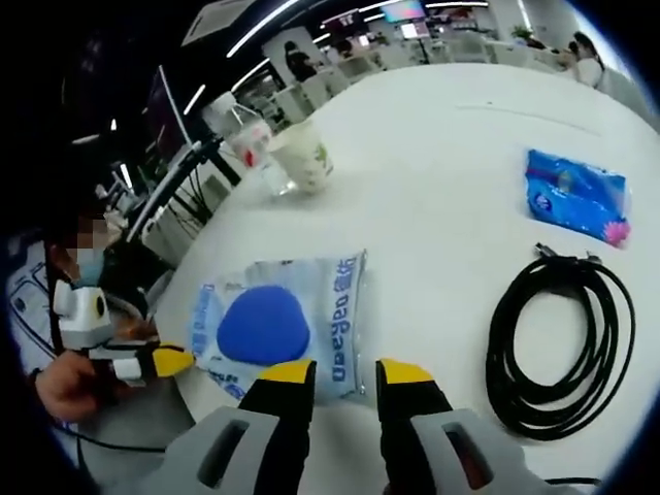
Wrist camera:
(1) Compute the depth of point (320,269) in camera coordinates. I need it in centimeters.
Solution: 17.6 cm
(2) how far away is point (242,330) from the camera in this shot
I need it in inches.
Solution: 7.0 in
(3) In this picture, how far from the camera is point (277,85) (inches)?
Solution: 133.7 in
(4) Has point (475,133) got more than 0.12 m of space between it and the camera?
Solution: yes
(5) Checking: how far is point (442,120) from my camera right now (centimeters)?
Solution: 26.2 cm
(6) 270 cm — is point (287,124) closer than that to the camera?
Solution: no
